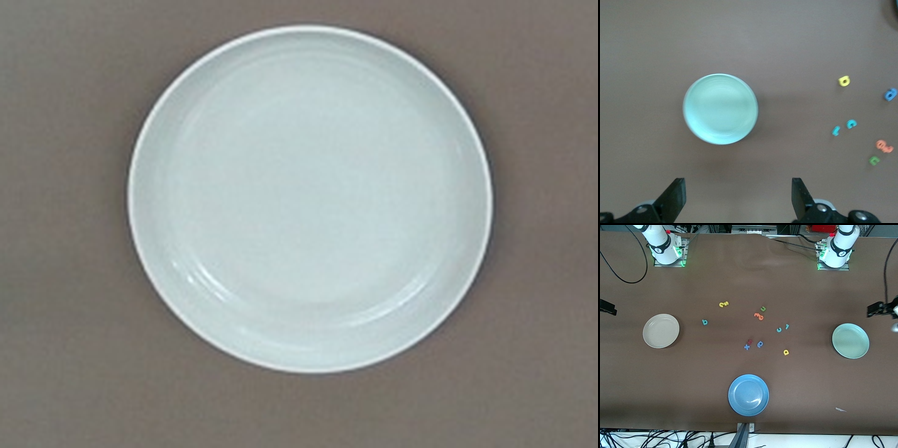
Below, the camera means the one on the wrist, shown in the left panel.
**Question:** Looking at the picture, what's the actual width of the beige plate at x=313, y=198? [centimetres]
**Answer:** 19.9

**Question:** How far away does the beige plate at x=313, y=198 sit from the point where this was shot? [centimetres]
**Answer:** 53.6

